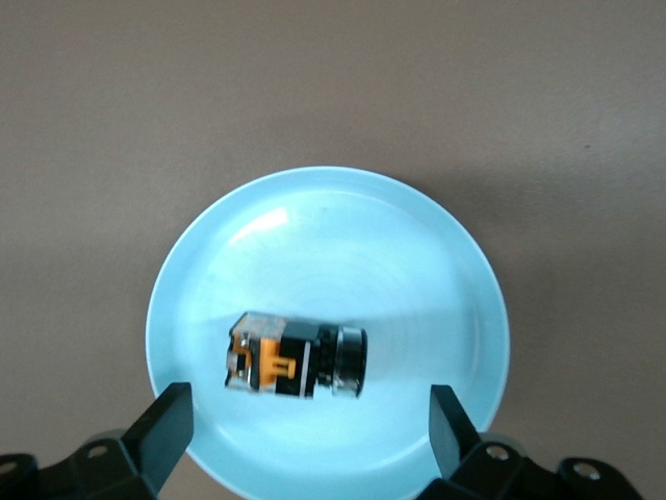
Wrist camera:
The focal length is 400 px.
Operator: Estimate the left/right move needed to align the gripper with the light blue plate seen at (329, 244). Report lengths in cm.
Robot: Roughly 0.7 centimetres to the right for the light blue plate.
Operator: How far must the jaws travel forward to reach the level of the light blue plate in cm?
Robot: Roughly 5.3 centimetres.
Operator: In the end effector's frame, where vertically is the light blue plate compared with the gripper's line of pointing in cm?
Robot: 6.3 centimetres up in the wrist view.
